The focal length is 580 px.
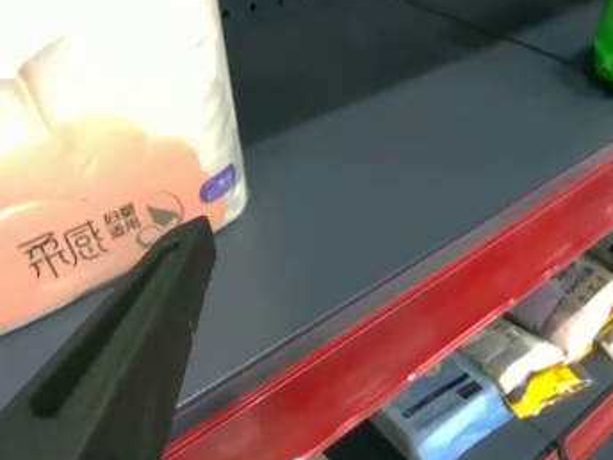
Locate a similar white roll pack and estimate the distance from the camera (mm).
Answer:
[25, 132], 221 mm

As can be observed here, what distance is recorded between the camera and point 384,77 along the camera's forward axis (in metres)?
0.409

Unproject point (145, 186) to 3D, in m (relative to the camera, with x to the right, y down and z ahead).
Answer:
(-0.066, -0.018, 0.259)

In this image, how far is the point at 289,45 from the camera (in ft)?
1.541

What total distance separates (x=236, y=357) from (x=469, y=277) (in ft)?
0.378

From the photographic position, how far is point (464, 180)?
303 millimetres

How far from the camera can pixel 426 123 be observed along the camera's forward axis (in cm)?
35.3

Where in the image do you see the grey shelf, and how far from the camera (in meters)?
[417,168], 0.317 meters

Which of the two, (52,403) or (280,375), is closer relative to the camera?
(52,403)

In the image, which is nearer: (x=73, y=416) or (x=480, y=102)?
(x=73, y=416)

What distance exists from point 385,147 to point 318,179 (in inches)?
1.86

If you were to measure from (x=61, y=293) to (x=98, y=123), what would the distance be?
7.6 centimetres

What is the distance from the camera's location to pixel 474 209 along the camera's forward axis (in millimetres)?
283

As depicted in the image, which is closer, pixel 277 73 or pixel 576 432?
pixel 277 73

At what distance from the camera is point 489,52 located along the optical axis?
0.425 m

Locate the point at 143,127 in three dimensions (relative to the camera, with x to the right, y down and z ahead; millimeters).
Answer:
(-62, -40, 244)

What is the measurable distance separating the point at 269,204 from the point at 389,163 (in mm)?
70

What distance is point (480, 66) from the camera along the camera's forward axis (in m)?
0.408

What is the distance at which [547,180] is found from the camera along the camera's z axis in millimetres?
295
